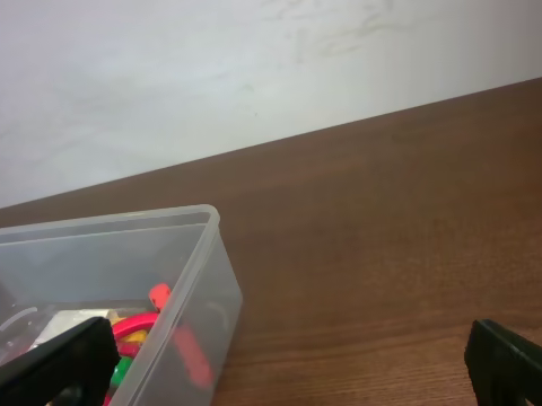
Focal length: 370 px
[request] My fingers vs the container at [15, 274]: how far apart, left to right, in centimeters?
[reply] Left: 29.3cm.
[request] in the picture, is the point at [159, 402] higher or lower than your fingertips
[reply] Lower.
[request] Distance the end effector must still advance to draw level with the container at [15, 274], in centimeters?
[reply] 24.7cm.
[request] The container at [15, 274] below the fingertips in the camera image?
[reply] No.
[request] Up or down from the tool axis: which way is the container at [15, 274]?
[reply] Down.
